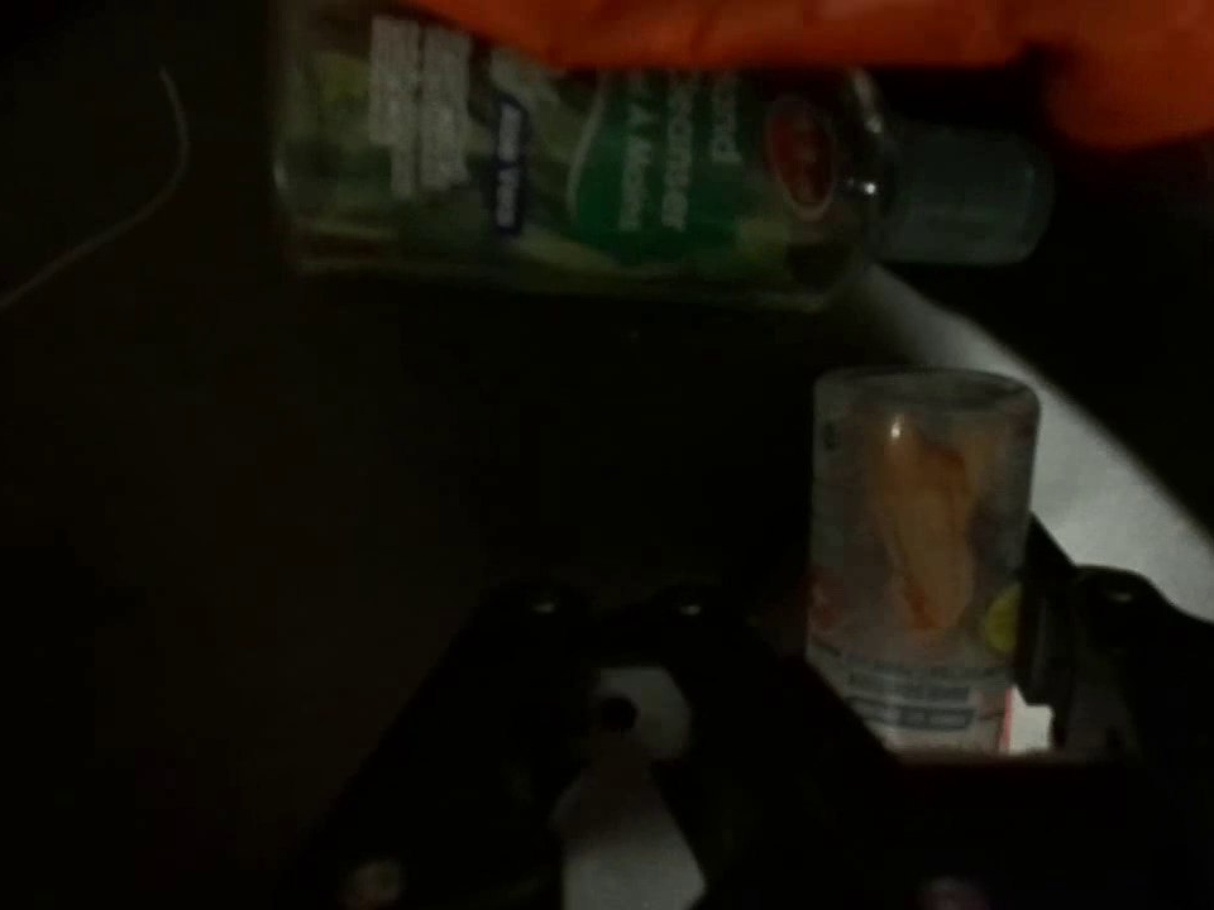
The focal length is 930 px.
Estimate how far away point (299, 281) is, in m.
0.14
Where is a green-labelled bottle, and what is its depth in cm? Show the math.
Position in the image: (622, 176)
Edge pixels: (275, 130), (1050, 203)
Size in the image = √((1050 - 275)² + (203 - 130)²) = 778 px
Actual size ≈ 11.5 cm
Distance = focal length · actual size / size in the image = 930 · 11.5 / 778 = 13.7 cm
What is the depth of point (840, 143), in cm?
13.6
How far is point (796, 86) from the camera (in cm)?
13.4
